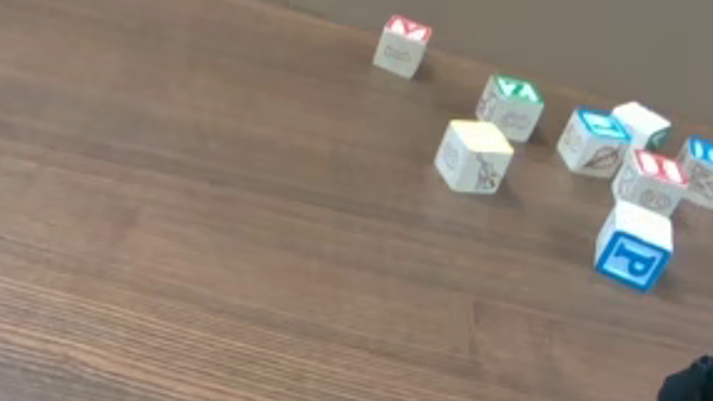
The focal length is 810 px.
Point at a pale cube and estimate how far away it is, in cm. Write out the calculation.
Pixel: (474, 150)
Endpoints: (461, 189), (486, 124)
Span in pixels = sqrt((486 - 461)**2 + (189 - 124)**2) = 70 px
Physical span ~ 4.1 cm
Distance = focal length * physical span / span in pixels = 810 * 4.1 / 70 = 47.4 cm
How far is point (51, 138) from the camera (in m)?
0.41
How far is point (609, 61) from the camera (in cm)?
62.8
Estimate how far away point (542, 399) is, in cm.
34.0
